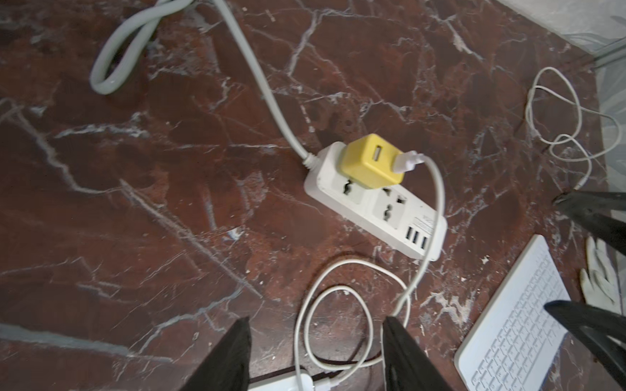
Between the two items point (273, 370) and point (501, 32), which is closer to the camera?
point (273, 370)

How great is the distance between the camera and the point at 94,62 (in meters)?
0.182

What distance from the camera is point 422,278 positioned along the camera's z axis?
28.3cm

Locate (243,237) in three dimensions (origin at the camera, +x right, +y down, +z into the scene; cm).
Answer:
(-6.1, 3.4, 21.2)

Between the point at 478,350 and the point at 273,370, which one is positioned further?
the point at 478,350

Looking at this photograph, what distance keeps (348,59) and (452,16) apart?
8.12 inches

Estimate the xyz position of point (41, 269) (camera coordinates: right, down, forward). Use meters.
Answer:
(-0.181, 0.046, 0.162)

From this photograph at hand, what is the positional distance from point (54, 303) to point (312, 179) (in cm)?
19.8

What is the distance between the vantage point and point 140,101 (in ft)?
0.627

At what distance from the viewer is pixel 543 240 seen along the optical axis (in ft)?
1.234

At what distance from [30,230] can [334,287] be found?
0.756 feet

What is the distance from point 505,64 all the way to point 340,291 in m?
0.434

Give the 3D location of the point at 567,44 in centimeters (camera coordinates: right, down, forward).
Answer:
(51.4, -28.6, 47.7)

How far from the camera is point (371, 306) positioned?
25.4cm

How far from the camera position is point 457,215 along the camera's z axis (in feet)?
1.033

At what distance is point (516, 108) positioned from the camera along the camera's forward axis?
38.9 cm

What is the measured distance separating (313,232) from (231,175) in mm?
91

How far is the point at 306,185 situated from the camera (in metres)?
0.228

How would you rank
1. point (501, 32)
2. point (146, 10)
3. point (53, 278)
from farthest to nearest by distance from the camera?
point (501, 32)
point (146, 10)
point (53, 278)

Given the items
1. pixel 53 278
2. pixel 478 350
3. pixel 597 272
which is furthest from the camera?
pixel 597 272

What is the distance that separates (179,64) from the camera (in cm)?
20.4

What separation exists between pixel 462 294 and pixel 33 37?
0.466 meters

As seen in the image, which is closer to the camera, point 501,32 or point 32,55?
point 32,55
